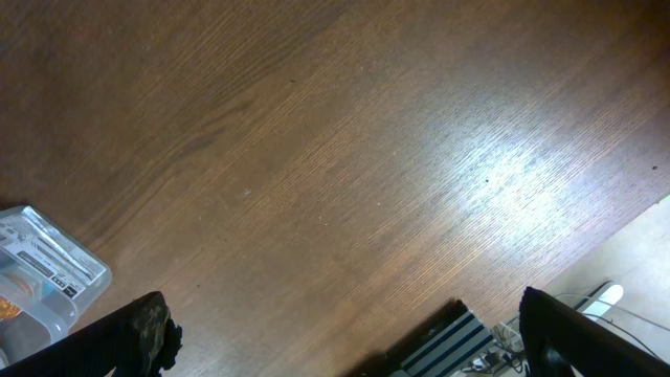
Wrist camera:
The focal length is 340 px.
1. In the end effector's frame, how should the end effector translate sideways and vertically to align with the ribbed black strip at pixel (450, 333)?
13.5cm right, 24.4cm down
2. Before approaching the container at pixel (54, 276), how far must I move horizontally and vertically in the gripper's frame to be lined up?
23.9cm left, 11.9cm down
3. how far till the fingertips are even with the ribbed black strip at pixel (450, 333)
approx. 21.4cm
